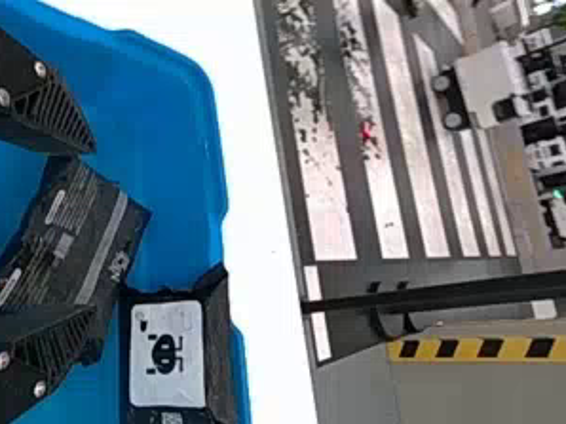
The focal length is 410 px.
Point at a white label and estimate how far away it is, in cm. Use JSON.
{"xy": [168, 322], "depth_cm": 26.7}
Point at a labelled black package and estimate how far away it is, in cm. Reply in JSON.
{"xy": [177, 396], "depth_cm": 25.7}
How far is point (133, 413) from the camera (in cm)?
26.7
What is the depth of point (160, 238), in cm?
31.7
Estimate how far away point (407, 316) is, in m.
2.404
